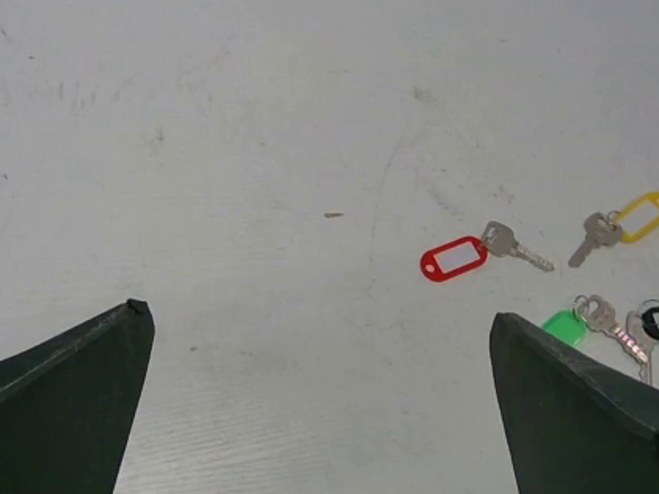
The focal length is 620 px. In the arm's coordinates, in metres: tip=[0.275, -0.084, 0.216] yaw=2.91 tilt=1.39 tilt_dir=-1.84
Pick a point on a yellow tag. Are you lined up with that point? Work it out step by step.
Yellow tag: pixel (644, 214)
Spot straight below the gripper: (256, 465)
Gap right in the image ≈ 0.268 m
Gap up in the image ≈ 0.188 m
Image right, in the arm's axes = (cos(yaw), sin(yaw)) = (cos(2.91), sin(2.91)) = (-0.973, 0.230)
Image up, in the arm's axes = (-sin(yaw), cos(yaw)) = (-0.230, -0.973)
Move = gap right × image right + gap up × image up = 0.268 × (-0.973, 0.230) + 0.188 × (-0.230, -0.973) = (-0.304, -0.121) m
Target = tip + move = (0.275, -0.084) + (-0.304, -0.121) = (-0.029, -0.205) m
Length of the move = √((-0.304)² + (-0.121)²) = 0.327 m
Lined up (within 0.02 m)? 0.327 ≥ 0.02, so no
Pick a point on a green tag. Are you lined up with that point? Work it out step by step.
Green tag: pixel (564, 323)
Spot straight below the gripper: (256, 465)
Gap right in the image ≈ 0.188 m
Gap up in the image ≈ 0.095 m
Image right, in the arm's axes = (cos(yaw), sin(yaw)) = (cos(2.91), sin(2.91)) = (-0.973, 0.230)
Image up, in the arm's axes = (-sin(yaw), cos(yaw)) = (-0.230, -0.973)
Move = gap right × image right + gap up × image up = 0.188 × (-0.973, 0.230) + 0.095 × (-0.230, -0.973) = (-0.205, -0.049) m
Target = tip + move = (0.275, -0.084) + (-0.205, -0.049) = (0.070, -0.133) m
Length of the move = √((-0.205)² + (-0.049)²) = 0.211 m
Lined up (within 0.02 m)? 0.211 ≥ 0.02, so no
